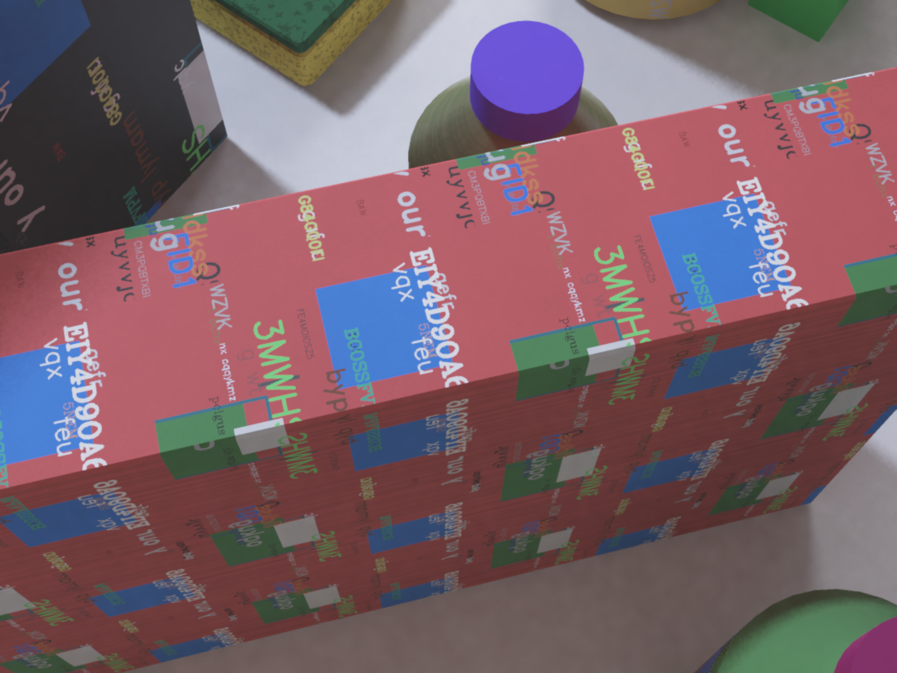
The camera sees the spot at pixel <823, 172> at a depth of two hundred seventy-eight millimetres.
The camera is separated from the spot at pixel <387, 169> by four hundred ninety millimetres.
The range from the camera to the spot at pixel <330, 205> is two hundred seventy-four millimetres.
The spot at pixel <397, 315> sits two hundred sixty-three millimetres from the camera.
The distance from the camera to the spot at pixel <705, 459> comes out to three hundred fifty millimetres.
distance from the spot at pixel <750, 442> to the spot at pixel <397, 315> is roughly one hundred thirty millimetres
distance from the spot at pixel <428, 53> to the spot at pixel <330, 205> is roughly two hundred fifty-five millimetres
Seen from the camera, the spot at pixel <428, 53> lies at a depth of five hundred twelve millimetres.
